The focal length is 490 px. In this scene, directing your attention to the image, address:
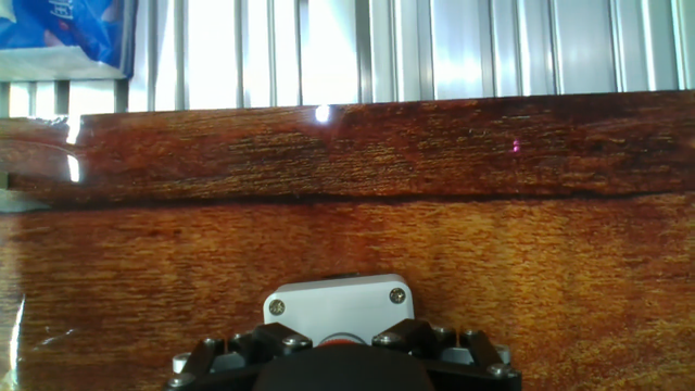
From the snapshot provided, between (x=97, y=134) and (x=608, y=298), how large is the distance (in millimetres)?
338

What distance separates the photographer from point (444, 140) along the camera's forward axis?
312 millimetres

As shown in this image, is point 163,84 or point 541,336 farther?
point 163,84

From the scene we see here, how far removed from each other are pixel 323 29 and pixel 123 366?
0.813ft

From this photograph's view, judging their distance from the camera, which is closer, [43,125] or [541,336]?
[541,336]

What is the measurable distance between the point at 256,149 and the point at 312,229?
6.3 cm

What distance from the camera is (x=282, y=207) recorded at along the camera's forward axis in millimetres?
311

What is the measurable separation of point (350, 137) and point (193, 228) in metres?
0.115

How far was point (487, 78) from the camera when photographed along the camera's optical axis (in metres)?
0.318

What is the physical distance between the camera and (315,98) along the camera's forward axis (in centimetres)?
31.9

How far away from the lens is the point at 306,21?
0.324m

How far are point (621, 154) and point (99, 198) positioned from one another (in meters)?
0.331

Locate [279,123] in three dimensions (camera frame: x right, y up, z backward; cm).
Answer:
(-4.6, 4.4, -31.6)

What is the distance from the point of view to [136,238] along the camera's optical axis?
1.024ft

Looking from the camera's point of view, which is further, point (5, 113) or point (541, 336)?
point (5, 113)

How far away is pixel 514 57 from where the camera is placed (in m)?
0.318

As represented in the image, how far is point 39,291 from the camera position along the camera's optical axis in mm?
311

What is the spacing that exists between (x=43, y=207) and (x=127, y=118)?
77 millimetres

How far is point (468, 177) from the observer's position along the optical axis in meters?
0.309

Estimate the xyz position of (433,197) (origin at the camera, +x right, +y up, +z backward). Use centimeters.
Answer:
(5.2, -0.4, -30.9)

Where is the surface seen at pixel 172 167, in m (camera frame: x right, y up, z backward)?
(-0.114, 0.015, -0.315)
